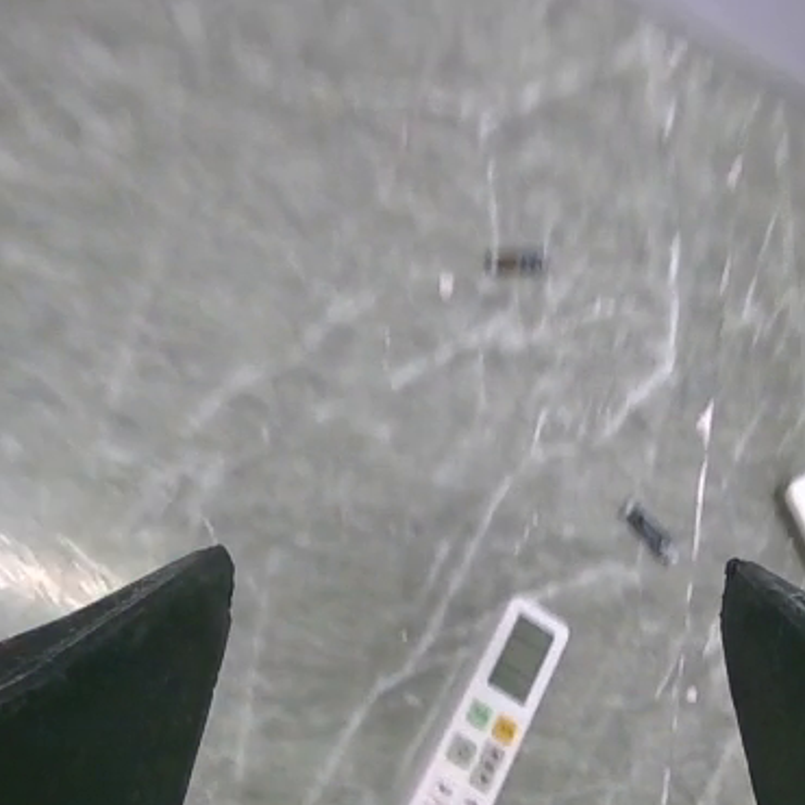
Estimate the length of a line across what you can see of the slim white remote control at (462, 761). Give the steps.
True span ≈ 3.5 cm
Edge pixels: (434, 748), (503, 780)
Span in the image = √((503 - 434)² + (780 - 748)²) = 76 px
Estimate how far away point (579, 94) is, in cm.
54.6
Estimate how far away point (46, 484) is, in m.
0.352
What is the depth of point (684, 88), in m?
0.593
